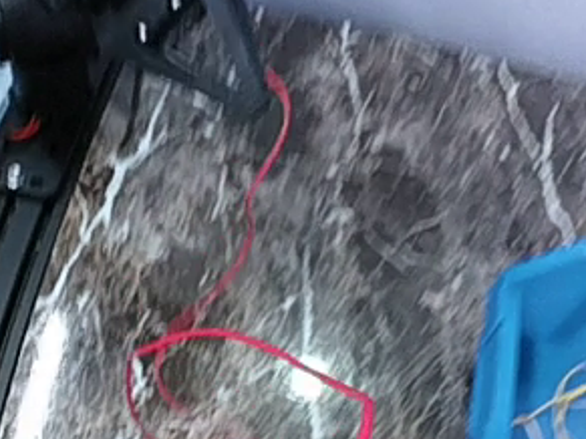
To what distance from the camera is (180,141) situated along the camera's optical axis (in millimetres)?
546

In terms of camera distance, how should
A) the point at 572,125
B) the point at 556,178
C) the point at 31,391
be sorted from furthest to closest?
the point at 572,125, the point at 556,178, the point at 31,391

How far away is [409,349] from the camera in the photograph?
47.1cm

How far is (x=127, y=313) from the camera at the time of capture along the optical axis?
1.499 feet

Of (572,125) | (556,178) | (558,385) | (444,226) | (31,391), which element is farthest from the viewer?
(572,125)

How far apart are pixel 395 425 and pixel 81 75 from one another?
0.347m

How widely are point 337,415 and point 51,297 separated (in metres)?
0.210

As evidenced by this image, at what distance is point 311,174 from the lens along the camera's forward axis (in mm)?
545

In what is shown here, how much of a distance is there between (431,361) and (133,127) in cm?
29.5

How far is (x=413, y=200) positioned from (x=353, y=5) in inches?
10.19

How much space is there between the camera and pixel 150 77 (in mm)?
581

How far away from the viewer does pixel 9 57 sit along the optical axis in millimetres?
444

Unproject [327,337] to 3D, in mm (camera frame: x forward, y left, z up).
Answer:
(469, -23, -81)

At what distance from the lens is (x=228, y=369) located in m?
0.445

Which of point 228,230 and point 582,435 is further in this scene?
point 228,230

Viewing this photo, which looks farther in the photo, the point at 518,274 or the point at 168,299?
the point at 168,299

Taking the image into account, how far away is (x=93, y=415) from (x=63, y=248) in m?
0.127

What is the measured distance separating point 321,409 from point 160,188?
0.676 feet

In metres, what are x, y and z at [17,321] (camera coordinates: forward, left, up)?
(0.441, 0.188, -0.068)

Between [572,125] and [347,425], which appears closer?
[347,425]

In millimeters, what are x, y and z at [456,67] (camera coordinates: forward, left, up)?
(647, -158, 148)

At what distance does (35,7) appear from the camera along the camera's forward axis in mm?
422

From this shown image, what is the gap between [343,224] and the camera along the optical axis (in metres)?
0.523
